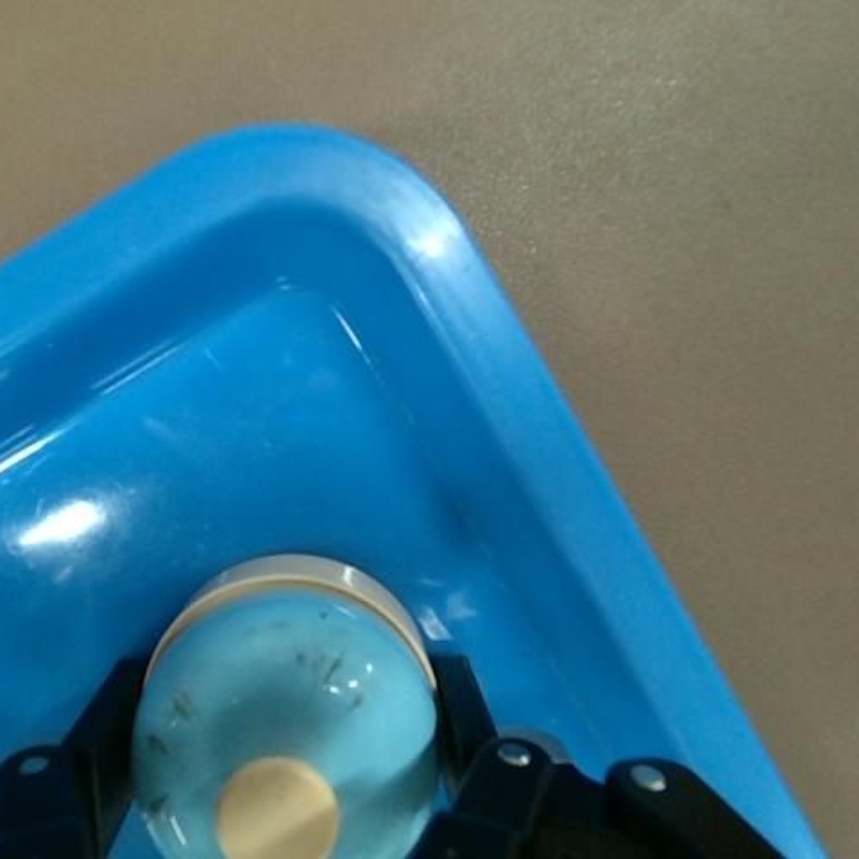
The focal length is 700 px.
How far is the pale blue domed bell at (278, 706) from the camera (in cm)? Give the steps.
Real size ≈ 5.3 cm
Edges: (138, 706), (435, 706)
Size in pixels = 435 - 138 = 297 px
Distance from the camera = focal length × real size / size in pixels = 700 × 5.3 / 297 = 12.5 cm
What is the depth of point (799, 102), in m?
0.14
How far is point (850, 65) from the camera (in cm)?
14.4
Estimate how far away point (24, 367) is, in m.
0.12
